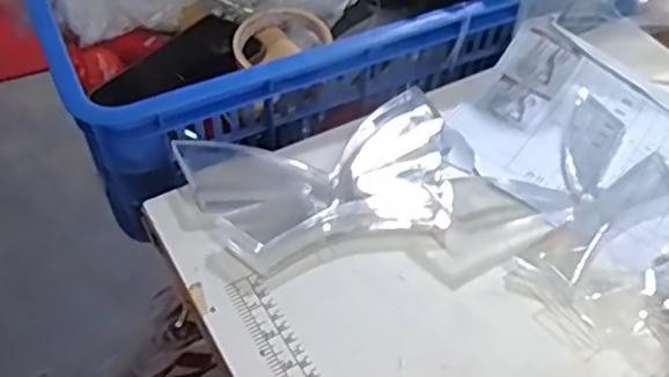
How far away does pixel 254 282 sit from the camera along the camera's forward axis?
49.8 cm

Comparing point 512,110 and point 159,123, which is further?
point 512,110

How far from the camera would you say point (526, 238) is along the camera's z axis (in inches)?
20.62

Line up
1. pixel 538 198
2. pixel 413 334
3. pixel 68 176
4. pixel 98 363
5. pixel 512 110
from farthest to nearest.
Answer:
pixel 68 176 → pixel 98 363 → pixel 512 110 → pixel 538 198 → pixel 413 334

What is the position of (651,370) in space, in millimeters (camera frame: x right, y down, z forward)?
(213, 122, 468)

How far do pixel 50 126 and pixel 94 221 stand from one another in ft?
0.976

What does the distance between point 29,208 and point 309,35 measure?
3.171 feet

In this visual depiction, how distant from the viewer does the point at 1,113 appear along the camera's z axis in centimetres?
155.8

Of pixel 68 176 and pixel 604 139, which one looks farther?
pixel 68 176

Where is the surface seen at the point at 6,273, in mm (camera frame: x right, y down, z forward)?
(-615, 159, 1305)

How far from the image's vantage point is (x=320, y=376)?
45.7 centimetres

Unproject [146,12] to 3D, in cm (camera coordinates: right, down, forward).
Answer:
(-16.8, -15.8, 62.2)

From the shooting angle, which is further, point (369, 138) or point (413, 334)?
point (369, 138)

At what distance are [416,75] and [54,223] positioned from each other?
967 mm

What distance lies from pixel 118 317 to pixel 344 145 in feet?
2.714

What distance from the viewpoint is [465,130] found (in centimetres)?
59.9

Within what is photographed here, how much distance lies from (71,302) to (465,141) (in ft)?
3.083

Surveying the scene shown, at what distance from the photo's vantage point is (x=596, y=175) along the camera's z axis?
0.572 m

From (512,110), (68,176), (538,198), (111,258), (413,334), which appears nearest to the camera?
(413,334)

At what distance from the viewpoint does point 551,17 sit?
25.55 inches

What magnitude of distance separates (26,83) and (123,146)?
3.962 feet

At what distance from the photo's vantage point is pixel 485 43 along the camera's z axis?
2.236ft

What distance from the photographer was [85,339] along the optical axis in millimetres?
1222
